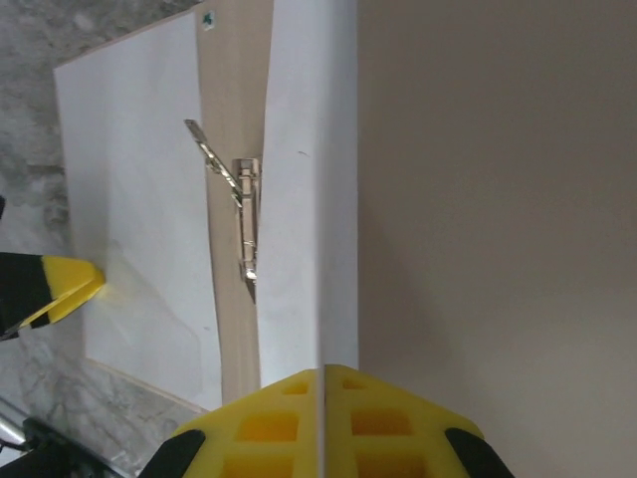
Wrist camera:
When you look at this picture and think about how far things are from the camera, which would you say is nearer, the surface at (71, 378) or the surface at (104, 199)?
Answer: the surface at (104, 199)
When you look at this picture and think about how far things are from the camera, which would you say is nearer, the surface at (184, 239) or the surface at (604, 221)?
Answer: the surface at (604, 221)
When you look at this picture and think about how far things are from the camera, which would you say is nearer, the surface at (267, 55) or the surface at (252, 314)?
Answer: the surface at (267, 55)
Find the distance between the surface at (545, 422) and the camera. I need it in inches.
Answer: It's roughly 6.9 inches from the lens.
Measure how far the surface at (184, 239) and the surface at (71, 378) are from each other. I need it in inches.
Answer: Close to 11.6 inches.
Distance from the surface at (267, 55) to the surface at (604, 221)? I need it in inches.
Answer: Roughly 7.8 inches.
